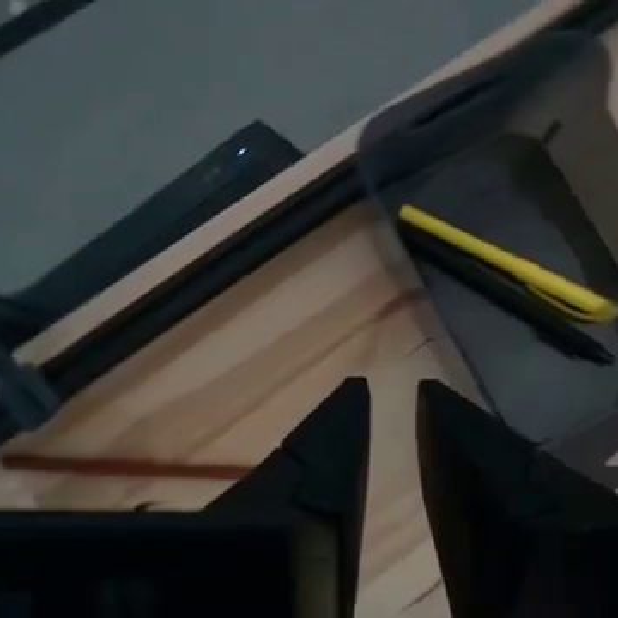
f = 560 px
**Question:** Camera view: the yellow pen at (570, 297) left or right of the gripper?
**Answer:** right

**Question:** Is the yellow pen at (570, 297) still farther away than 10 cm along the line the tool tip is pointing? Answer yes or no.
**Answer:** Yes

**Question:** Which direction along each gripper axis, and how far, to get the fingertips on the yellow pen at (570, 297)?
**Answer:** Right: 11.3 cm / down: 4.3 cm / forward: 20.1 cm

